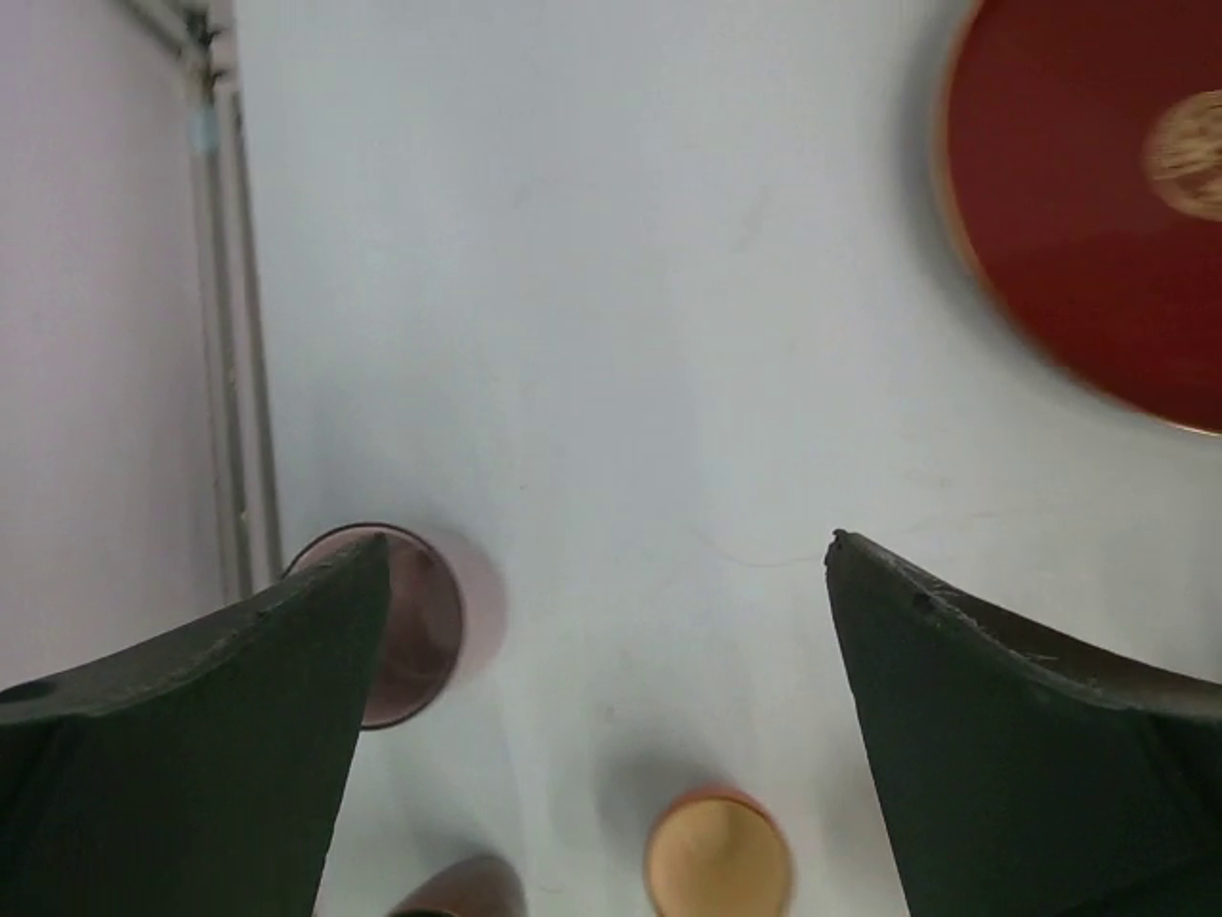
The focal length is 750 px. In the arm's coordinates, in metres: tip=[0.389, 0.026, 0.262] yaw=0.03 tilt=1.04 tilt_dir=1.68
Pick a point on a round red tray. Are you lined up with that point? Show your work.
Round red tray: pixel (1079, 157)
Spot straight below the gripper: (679, 569)
Gap right in the image ≈ 0.215 m
Gap up in the image ≈ 0.211 m
Image right, in the arm's axes = (cos(yaw), sin(yaw)) = (cos(0.03), sin(0.03)) = (1.000, 0.030)
Image up, in the arm's axes = (-sin(yaw), cos(yaw)) = (-0.030, 1.000)
Move = gap right × image right + gap up × image up = 0.215 × (1.000, 0.030) + 0.211 × (-0.030, 1.000) = (0.209, 0.217) m
New position = tip + move = (0.389, 0.026) + (0.209, 0.217) = (0.598, 0.243) m
Distance to move = √(0.209² + 0.217²) = 0.301 m
Lined up (within 0.02 m)? 0.301 ≥ 0.02, so no
